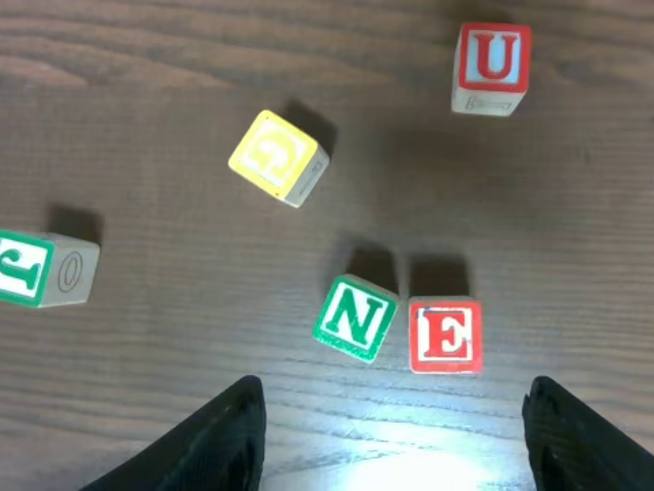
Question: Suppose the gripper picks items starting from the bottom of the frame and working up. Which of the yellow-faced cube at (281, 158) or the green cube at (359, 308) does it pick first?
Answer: the green cube

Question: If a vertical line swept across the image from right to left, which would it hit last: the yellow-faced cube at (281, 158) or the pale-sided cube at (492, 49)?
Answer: the yellow-faced cube

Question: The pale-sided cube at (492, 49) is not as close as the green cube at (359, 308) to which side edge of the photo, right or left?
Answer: left

